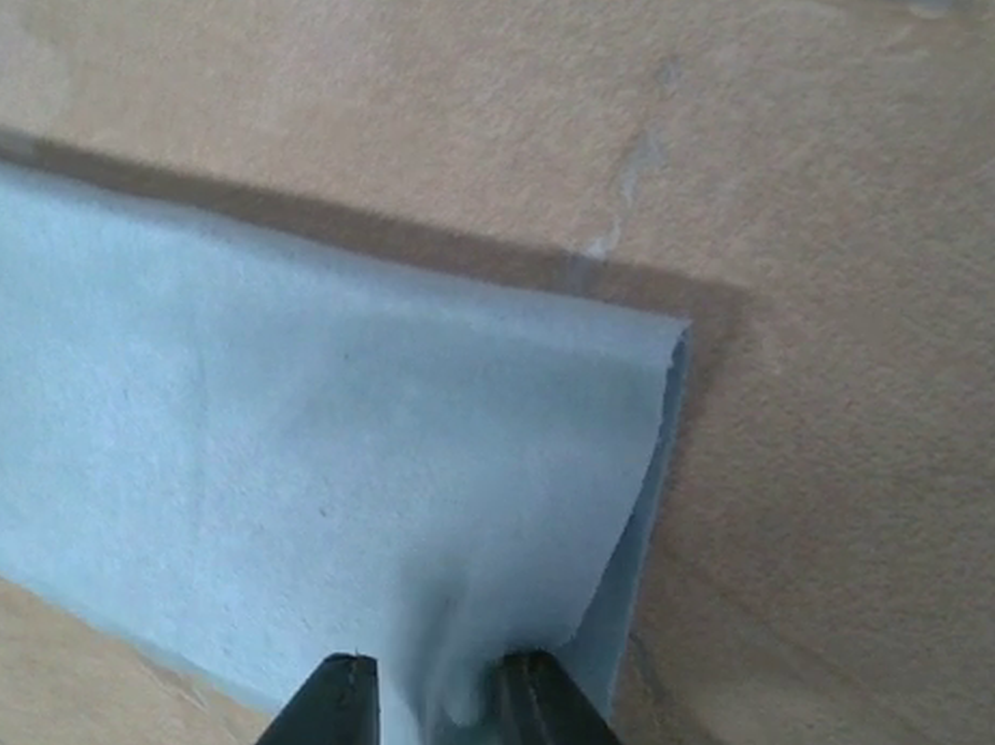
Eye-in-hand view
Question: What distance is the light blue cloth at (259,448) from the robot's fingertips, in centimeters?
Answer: 3.7cm.

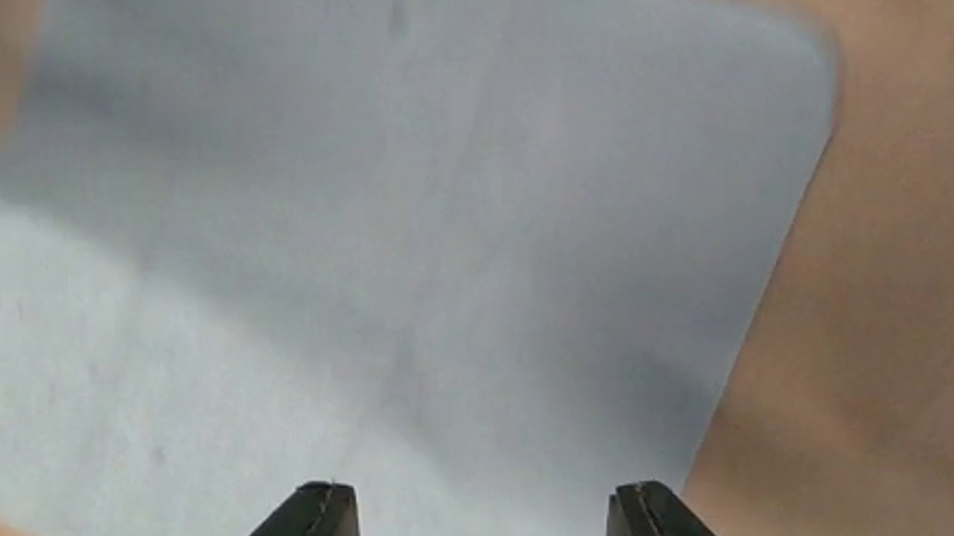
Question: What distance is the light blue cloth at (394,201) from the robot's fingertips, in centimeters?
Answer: 6.6cm.

